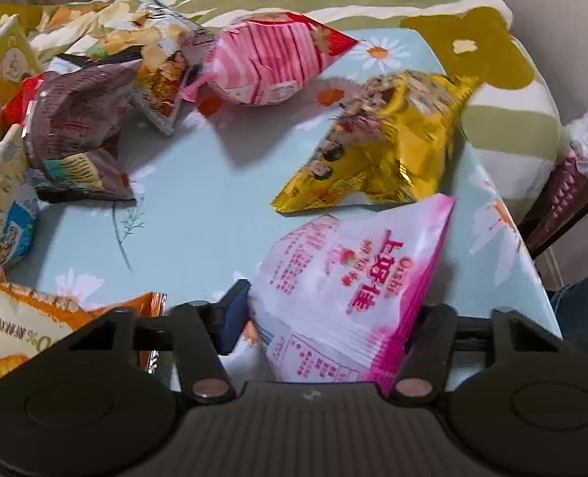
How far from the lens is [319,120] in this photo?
0.767 ft

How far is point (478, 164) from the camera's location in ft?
0.469

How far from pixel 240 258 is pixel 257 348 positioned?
0.171 ft

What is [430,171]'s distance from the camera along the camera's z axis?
0.124 m

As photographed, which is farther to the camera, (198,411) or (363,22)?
(363,22)

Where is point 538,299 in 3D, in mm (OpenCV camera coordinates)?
(92, 25, 106)

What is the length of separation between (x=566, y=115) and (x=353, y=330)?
878 mm

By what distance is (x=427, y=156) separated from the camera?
0.124 metres

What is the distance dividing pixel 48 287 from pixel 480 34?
74.8 cm

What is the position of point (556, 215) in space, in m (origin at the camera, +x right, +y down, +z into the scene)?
(0.621, -0.041, 0.647)

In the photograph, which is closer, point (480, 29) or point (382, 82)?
point (382, 82)

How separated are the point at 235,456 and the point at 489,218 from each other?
0.427ft

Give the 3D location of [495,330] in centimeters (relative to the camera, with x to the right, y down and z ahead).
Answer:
(5.1, 2.5, 7.6)

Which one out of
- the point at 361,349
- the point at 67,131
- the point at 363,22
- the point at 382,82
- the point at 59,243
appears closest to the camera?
the point at 361,349

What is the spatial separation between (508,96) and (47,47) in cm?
129.8

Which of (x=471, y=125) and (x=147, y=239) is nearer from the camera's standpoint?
(x=147, y=239)

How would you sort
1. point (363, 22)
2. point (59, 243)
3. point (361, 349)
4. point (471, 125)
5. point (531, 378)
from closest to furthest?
point (531, 378) < point (361, 349) < point (59, 243) < point (471, 125) < point (363, 22)

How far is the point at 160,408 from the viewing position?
0.052 metres

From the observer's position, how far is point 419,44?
0.255m

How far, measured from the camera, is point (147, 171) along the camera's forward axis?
237 mm

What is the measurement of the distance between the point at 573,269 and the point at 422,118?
2.876 ft

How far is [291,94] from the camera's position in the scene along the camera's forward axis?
0.217 m

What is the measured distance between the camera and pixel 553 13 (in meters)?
0.515
